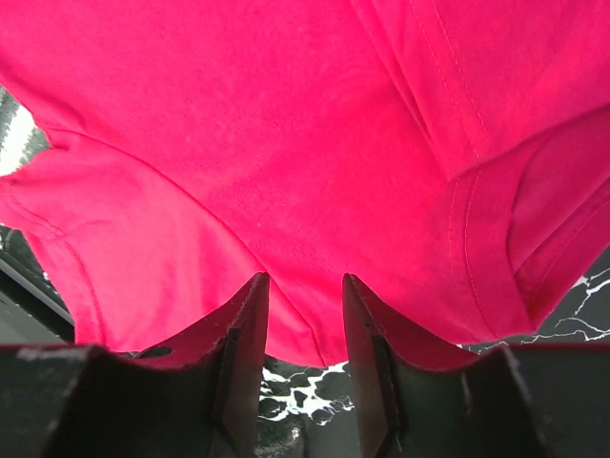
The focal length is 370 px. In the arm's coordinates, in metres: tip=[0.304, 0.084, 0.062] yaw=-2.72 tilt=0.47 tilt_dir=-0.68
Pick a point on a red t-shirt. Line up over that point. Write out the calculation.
Red t-shirt: pixel (414, 147)
Spot straight below the gripper: (328, 226)
Error right in the picture ≈ 0.038 m
Error up in the picture ≈ 0.044 m
Picture right, in the arm's axes = (cos(yaw), sin(yaw)) = (cos(-2.72), sin(-2.72)) = (-0.912, -0.409)
Picture up, in the arm's axes = (-sin(yaw), cos(yaw)) = (0.409, -0.912)
Move = error right · picture right + error up · picture up = 0.038 · (-0.912, -0.409) + 0.044 · (0.409, -0.912) = (-0.017, -0.056) m
Goal = tip + move = (0.304, 0.084) + (-0.017, -0.056) = (0.287, 0.028) m
Length of the move = √((-0.017)² + (-0.056)²) = 0.059 m
Lined up before moving (within 0.02 m)? 0.059 ≥ 0.02, so no
